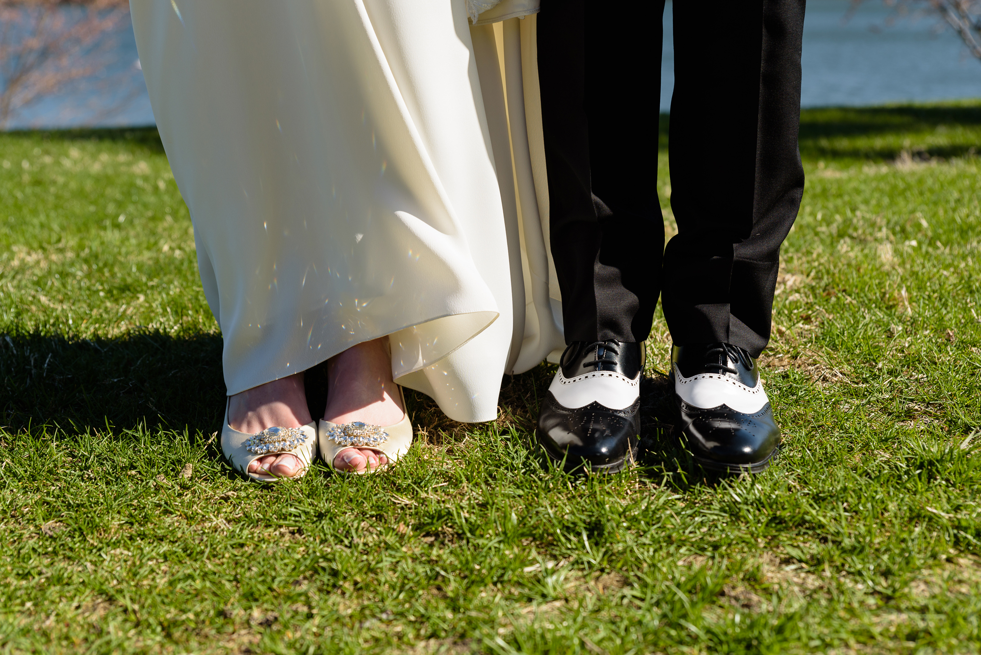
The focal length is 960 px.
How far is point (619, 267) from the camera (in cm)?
107.6
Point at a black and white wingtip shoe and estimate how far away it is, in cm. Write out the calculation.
Pixel: (593, 407)
Opposite edges: (578, 470), (610, 341)
Span in the image = √((610 − 578)² + (470 − 341)²) = 133 px
True span ≈ 14.4 cm
Distance = focal length × true span / span in the image = 960 × 14.4 / 133 = 103.9 cm
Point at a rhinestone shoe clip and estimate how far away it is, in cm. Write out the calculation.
Pixel: (274, 440)
Opposite edges: (243, 445), (306, 435)
Span in the image = √((306 − 243)² + (445 − 435)²) = 64 px
True span ≈ 6.9 cm
Distance = focal length × true span / span in the image = 960 × 6.9 / 64 = 103.5 cm
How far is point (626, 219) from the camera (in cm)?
106.4
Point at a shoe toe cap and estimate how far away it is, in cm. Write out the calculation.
Pixel: (731, 434)
Opposite edges: (683, 429), (779, 439)
Span in the image = √((779 − 683)² + (439 − 429)²) = 97 px
True span ≈ 10.0 cm
Distance = focal length × true span / span in the image = 960 × 10.0 / 97 = 99.0 cm
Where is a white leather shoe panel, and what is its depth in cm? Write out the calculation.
Pixel: (719, 392)
Opposite edges: (675, 384), (769, 401)
Span in the image = √((769 − 675)² + (401 − 384)²) = 96 px
True span ≈ 10.3 cm
Distance = focal length × true span / span in the image = 960 × 10.3 / 96 = 103.0 cm
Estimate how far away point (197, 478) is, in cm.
104.7
